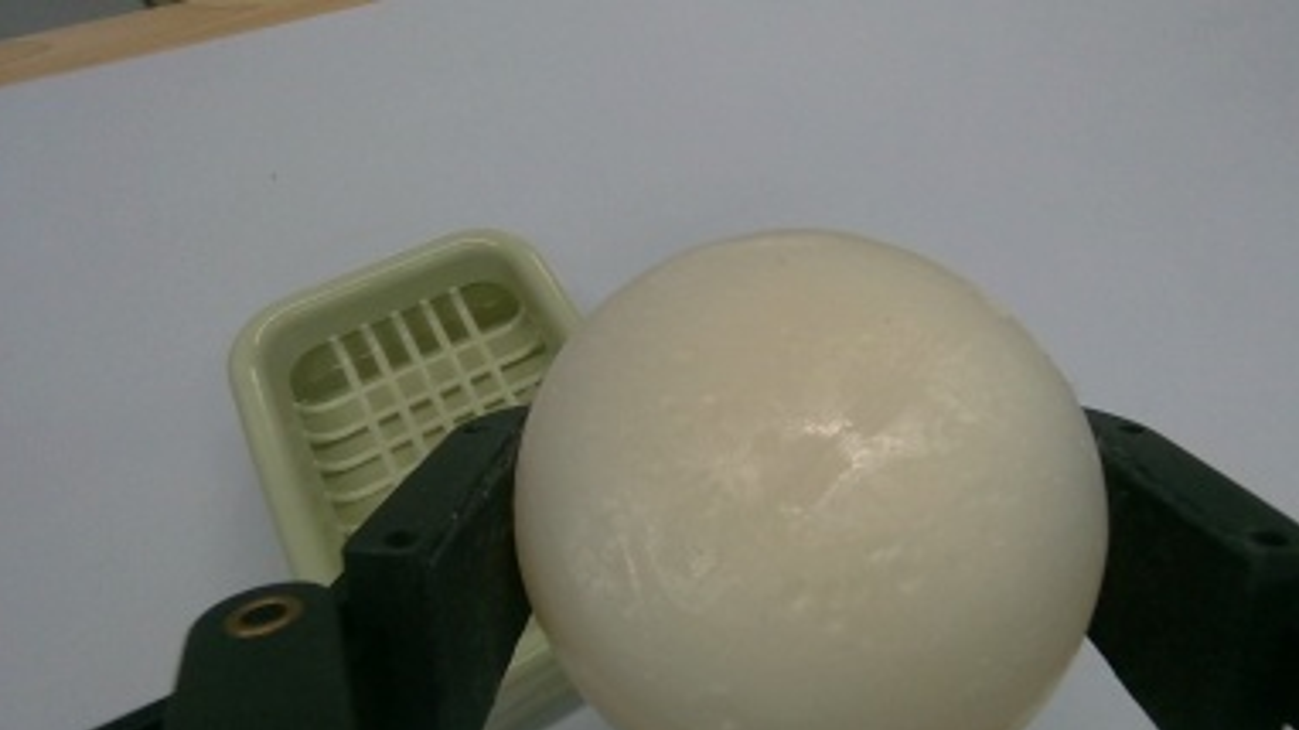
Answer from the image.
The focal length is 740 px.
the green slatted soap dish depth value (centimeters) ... 20
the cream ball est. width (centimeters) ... 6
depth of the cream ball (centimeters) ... 7
